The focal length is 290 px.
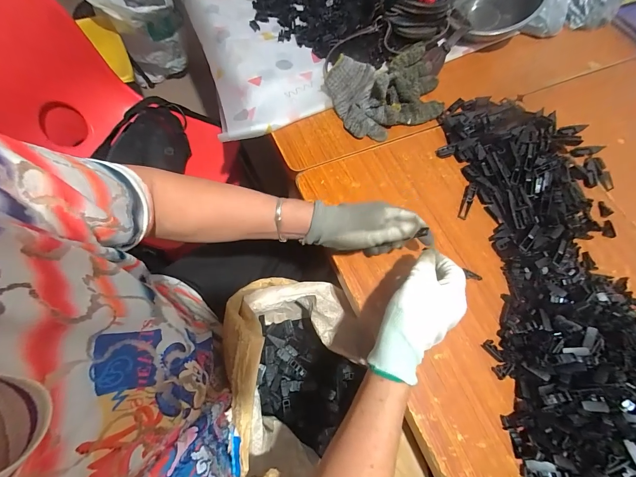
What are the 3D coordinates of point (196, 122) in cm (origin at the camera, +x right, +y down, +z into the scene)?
(-31.3, -29.9, 74.4)

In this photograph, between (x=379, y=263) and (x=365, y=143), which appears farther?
(x=365, y=143)

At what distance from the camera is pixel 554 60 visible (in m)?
0.659

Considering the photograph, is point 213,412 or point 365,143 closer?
point 213,412

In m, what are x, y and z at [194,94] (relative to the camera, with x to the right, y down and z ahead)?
(-0.562, -0.656, 1.320)

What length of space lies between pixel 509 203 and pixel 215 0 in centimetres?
70.1

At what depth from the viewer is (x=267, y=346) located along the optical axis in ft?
1.759

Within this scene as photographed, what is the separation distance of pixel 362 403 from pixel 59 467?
22.1 cm

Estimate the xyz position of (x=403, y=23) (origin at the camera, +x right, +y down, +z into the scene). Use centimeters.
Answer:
(16.7, -42.4, 56.9)

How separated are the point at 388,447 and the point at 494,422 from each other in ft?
0.640

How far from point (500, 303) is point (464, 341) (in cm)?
8.3

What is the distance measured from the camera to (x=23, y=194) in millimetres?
191

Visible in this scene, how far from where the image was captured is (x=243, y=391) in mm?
316

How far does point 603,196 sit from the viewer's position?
1.679ft

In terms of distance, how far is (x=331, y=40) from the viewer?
571mm

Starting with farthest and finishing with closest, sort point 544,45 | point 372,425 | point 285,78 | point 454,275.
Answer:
1. point 544,45
2. point 285,78
3. point 454,275
4. point 372,425

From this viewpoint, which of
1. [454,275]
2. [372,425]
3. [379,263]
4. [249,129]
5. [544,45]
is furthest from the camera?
[544,45]

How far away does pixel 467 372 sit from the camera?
0.385 meters

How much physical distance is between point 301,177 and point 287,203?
13.1 cm

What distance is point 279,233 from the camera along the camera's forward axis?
0.364 meters

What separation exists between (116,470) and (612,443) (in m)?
0.486

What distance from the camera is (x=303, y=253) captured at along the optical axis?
1.911ft

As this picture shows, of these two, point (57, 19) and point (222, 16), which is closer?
point (57, 19)
